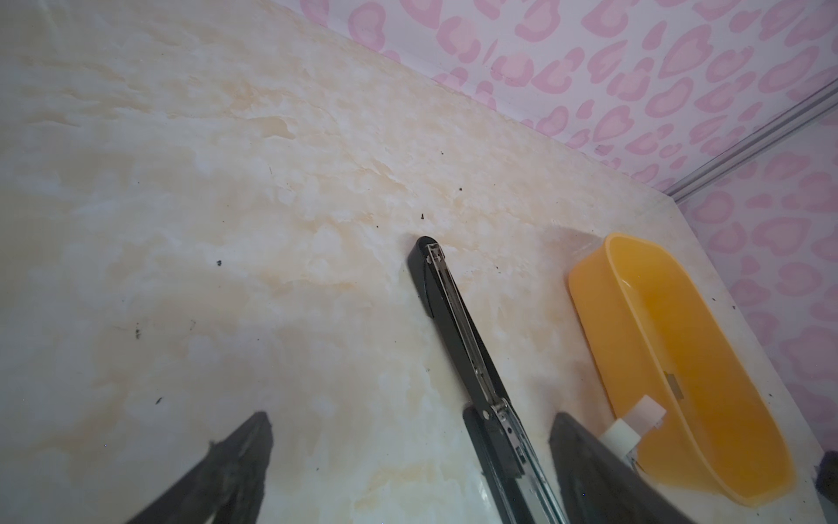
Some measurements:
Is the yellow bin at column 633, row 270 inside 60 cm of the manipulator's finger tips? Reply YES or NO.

YES.

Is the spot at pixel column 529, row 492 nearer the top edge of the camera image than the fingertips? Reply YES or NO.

NO.

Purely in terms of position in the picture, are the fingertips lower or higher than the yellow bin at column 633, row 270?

Lower.

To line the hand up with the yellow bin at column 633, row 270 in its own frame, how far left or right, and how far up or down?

Right by 31.6 cm; down by 10.3 cm.

